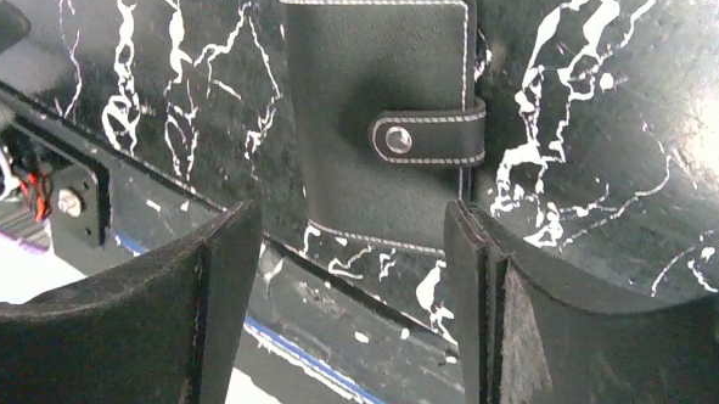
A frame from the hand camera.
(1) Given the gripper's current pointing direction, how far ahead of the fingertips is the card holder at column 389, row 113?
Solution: about 41 mm
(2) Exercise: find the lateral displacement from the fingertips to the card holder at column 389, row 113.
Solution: 13 mm right
